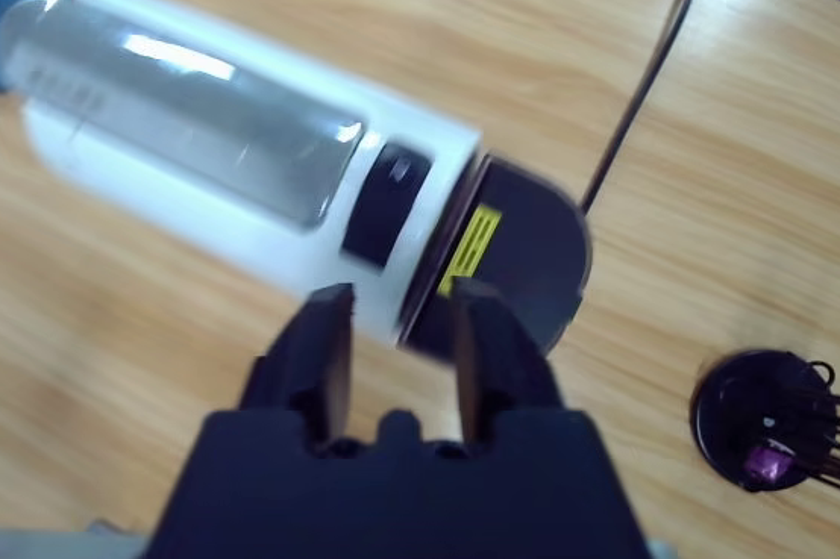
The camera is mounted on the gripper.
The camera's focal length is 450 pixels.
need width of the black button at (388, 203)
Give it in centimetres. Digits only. 2.0
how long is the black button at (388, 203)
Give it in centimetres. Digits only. 4.6
